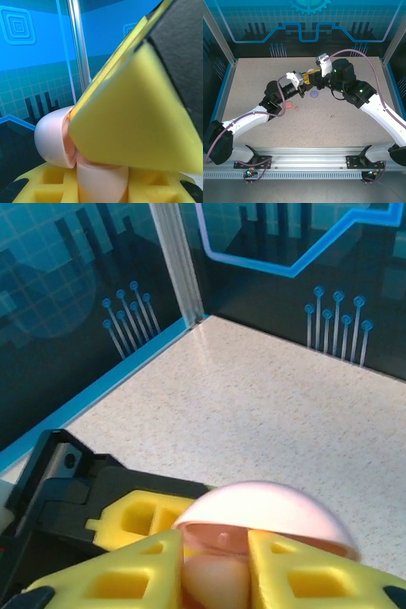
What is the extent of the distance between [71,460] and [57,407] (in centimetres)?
67.6

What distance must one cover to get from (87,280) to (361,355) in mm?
529

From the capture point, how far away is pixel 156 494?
4.61 inches

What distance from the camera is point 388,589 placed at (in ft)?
0.199

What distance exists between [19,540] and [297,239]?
2.006 ft

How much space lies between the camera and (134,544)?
81mm

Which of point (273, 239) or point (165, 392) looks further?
point (165, 392)

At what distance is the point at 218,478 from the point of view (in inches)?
21.76

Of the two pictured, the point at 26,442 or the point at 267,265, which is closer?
the point at 267,265

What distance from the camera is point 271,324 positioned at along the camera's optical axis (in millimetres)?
755

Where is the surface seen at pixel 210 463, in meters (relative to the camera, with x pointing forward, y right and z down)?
(0.575, 0.012, 0.091)

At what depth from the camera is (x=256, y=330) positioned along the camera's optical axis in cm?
79.4

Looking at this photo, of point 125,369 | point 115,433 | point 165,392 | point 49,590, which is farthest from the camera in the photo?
point 125,369

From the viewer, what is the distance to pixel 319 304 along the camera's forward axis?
640 mm

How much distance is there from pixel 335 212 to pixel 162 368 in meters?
0.421

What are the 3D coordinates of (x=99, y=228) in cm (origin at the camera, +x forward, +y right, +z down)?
(68.3, -19.2, -33.0)

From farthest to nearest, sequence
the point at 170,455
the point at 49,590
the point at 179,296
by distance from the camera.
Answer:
the point at 179,296 > the point at 170,455 > the point at 49,590

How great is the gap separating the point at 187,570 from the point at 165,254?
0.812 metres

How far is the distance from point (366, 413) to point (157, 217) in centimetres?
55.6

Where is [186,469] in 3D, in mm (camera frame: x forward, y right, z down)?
(576, -26, 100)

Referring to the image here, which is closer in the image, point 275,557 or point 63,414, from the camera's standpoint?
point 275,557

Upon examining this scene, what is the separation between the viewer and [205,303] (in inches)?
34.44

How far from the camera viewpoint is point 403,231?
1.549 feet
